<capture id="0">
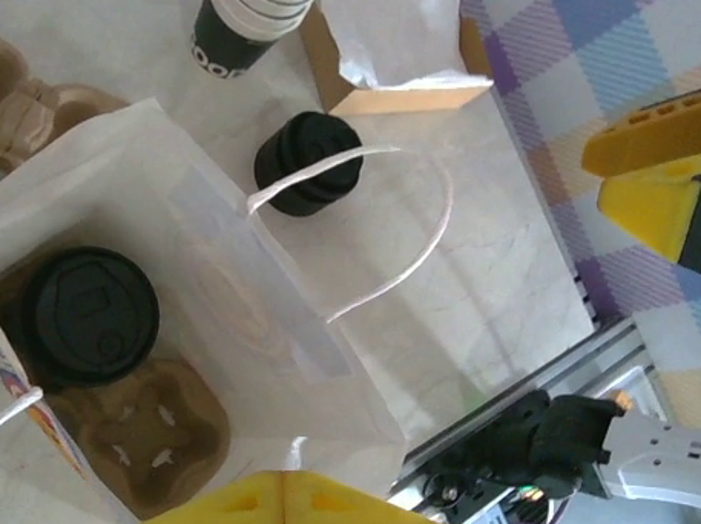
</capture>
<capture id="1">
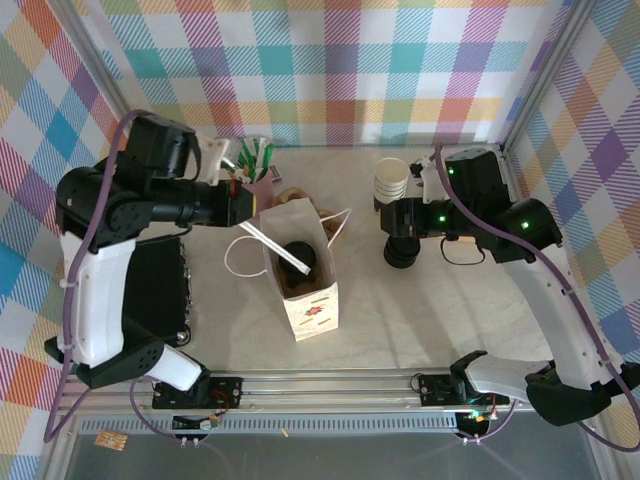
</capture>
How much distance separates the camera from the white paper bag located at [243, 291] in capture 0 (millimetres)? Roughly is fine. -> I'd say 343 mm.
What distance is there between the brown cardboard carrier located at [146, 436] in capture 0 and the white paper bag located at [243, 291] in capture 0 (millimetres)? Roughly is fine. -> Just about 217 mm.
